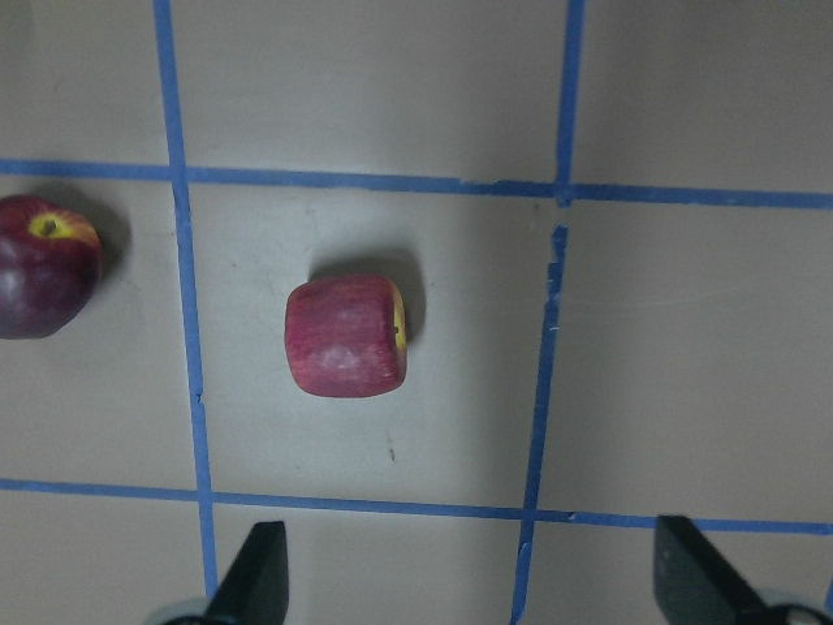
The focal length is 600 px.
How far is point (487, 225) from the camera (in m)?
0.38
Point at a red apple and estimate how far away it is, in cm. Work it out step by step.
Pixel: (50, 246)
Opposite edges: (51, 203), (51, 333)
Size in pixels = 333 − 203 = 130 px
Physical size ≈ 7.7 cm
Depth = focal length × physical size / size in pixels = 600 × 7.7 / 130 = 35.5 cm
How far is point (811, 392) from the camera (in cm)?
41.1
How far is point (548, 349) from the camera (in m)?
0.41
